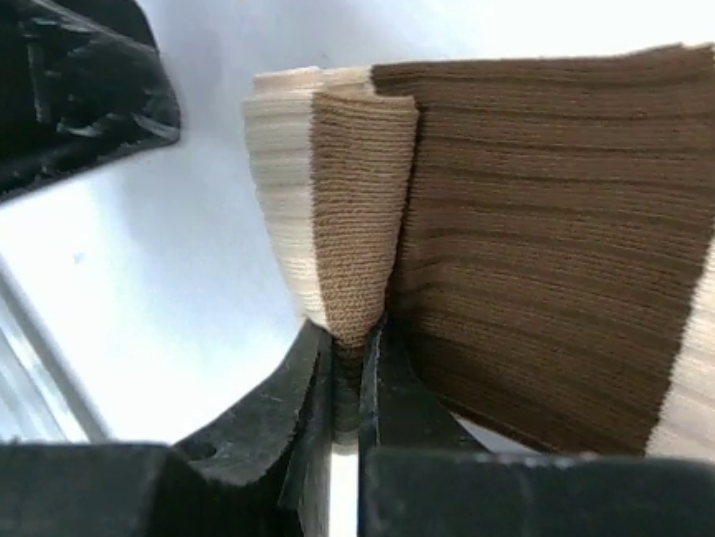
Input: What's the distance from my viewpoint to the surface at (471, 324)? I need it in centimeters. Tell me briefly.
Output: From where the picture was taken, the surface at (471, 324) is about 12.8 cm away.
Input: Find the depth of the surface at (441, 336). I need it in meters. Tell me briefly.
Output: The z-distance from the camera to the surface at (441, 336) is 0.132 m.
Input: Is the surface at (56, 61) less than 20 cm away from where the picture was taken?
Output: Yes.
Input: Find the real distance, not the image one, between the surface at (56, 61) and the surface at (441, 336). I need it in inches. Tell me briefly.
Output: From the surface at (56, 61) to the surface at (441, 336) it is 3.3 in.
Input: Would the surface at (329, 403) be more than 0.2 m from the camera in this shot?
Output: No.
